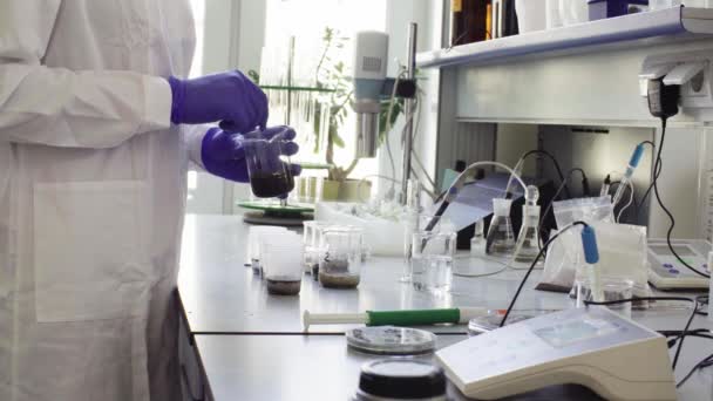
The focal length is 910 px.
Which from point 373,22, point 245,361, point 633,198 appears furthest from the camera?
point 373,22

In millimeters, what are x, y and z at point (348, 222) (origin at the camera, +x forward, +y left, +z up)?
(2055, 17, -49)

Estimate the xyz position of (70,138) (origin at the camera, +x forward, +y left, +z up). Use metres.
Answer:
(1.46, 0.46, 0.10)

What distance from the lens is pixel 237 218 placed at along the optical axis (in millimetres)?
2648

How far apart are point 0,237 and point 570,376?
39.1 inches

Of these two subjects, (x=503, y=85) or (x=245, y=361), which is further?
(x=503, y=85)

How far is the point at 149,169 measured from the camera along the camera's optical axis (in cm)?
157

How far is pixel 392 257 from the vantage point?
1.96m

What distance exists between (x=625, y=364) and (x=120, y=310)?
0.92 m

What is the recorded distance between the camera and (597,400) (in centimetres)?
92

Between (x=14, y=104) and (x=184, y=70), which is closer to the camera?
(x=14, y=104)

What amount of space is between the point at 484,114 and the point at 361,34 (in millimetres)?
395

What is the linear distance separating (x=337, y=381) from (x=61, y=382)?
70 cm

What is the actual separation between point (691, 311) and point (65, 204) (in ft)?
3.34

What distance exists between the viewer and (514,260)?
6.21ft

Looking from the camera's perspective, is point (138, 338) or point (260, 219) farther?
point (260, 219)

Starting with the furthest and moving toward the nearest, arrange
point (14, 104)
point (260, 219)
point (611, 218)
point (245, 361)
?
point (260, 219) → point (611, 218) → point (14, 104) → point (245, 361)

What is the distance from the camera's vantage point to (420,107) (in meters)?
3.40

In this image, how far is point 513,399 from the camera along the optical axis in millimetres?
923

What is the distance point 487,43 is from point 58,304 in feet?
3.85

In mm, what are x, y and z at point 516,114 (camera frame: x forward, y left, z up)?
(2309, -406, 219)

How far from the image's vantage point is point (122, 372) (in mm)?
1558

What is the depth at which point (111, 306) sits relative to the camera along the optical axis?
1523mm
